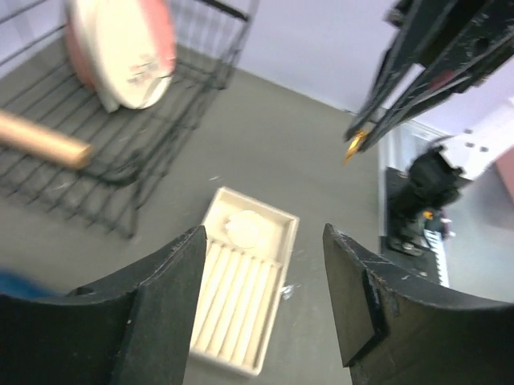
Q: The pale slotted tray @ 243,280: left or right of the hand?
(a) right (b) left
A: b
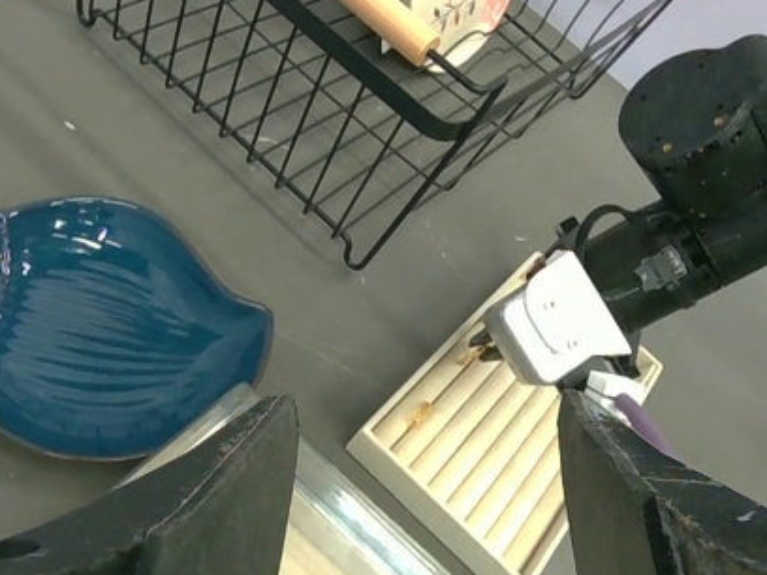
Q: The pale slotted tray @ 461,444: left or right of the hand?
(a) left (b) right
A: b
